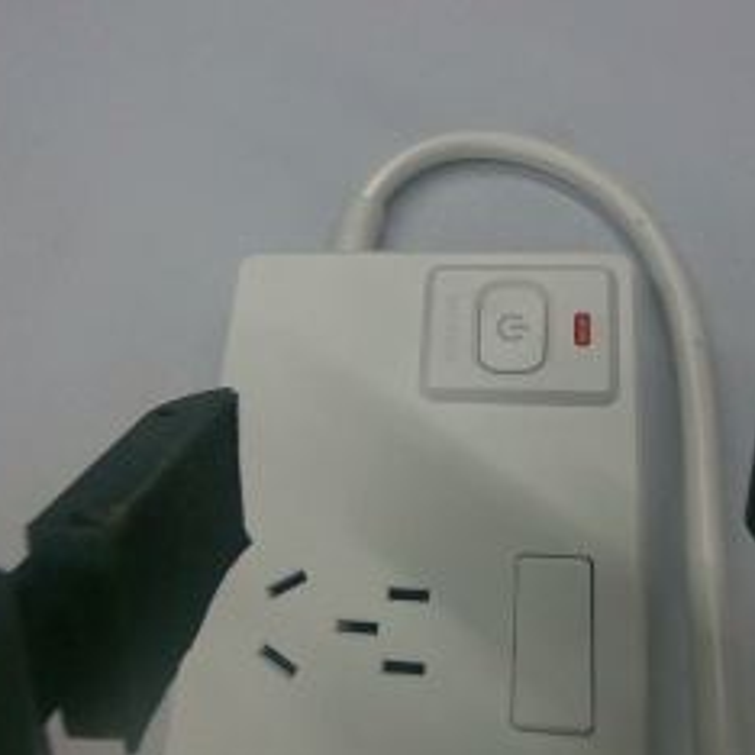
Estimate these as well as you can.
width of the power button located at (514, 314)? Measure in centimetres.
1.3 cm
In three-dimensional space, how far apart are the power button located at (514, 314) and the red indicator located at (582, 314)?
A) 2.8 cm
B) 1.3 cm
B
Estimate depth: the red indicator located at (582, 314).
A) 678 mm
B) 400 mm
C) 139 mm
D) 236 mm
C
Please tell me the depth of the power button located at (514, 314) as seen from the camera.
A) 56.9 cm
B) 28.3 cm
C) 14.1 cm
C
